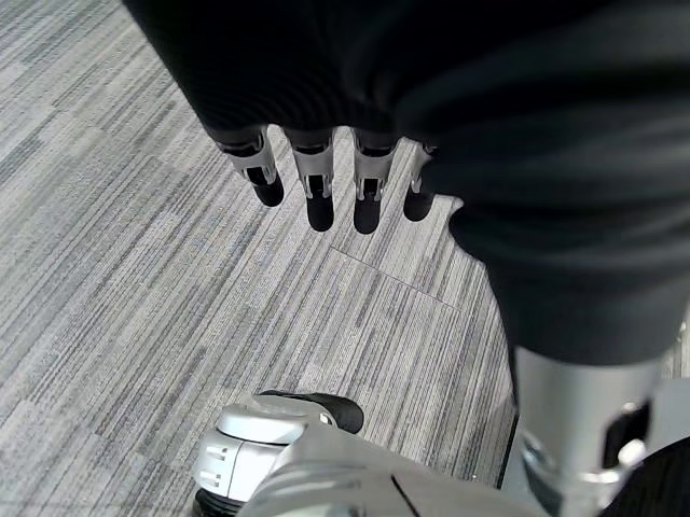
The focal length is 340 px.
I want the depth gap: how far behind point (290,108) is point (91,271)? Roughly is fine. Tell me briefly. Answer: Point (91,271) is farther from the camera than point (290,108) by 19 in.
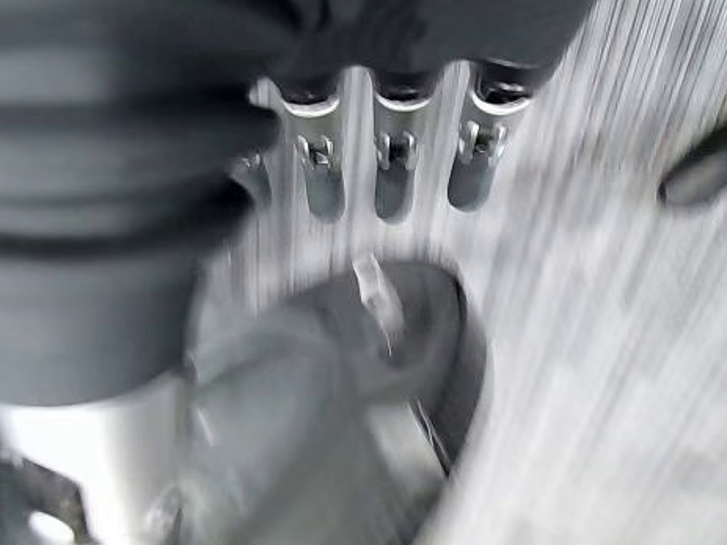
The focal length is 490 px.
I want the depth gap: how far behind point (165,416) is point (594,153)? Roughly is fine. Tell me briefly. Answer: Point (594,153) is farther from the camera than point (165,416) by 20 in.
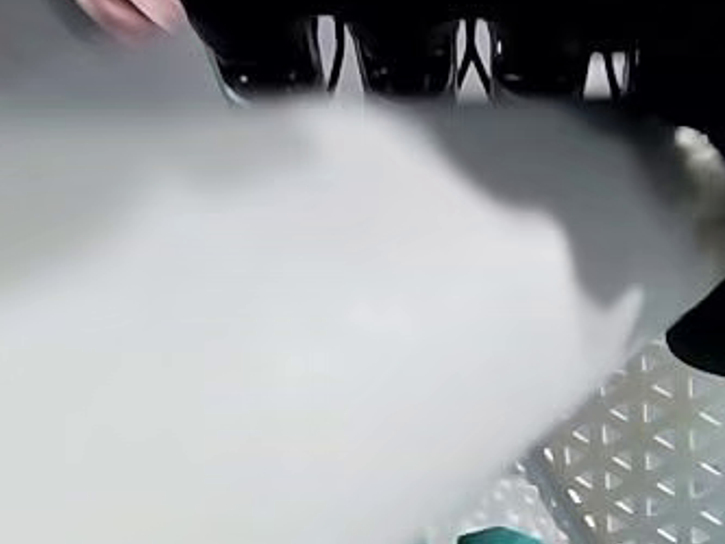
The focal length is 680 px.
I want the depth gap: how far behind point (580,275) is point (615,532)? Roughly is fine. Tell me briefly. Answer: Point (615,532) is farther from the camera than point (580,275) by 5 in.
